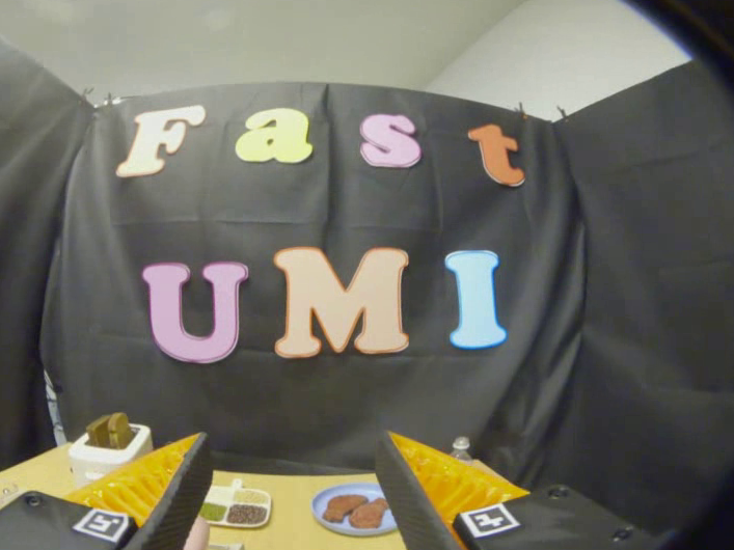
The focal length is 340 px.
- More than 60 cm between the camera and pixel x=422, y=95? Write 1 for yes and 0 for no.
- 1
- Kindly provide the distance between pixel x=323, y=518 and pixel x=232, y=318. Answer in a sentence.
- Pixel x=323, y=518 and pixel x=232, y=318 are 58.6 cm apart.
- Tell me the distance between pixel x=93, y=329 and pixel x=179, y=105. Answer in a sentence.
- From pixel x=93, y=329 to pixel x=179, y=105 it is 89.4 cm.
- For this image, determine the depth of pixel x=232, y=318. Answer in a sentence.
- The z-distance from the camera to pixel x=232, y=318 is 80.1 cm.
